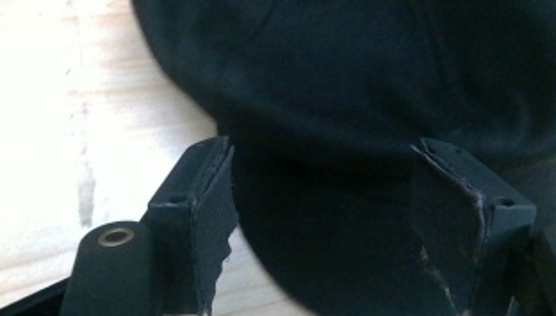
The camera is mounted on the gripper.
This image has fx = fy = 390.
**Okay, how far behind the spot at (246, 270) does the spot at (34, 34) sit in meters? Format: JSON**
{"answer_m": 0.047}

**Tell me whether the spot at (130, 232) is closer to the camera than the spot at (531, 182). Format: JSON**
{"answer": true}

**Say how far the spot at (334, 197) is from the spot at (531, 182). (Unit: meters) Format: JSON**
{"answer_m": 0.111}

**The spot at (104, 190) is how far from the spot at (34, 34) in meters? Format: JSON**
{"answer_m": 0.113}

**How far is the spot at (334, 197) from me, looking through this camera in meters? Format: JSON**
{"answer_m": 0.188}

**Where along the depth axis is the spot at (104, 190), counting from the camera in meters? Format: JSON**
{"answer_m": 0.192}

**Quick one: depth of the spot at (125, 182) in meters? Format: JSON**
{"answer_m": 0.194}

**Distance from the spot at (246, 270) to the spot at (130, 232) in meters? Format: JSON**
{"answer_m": 0.119}

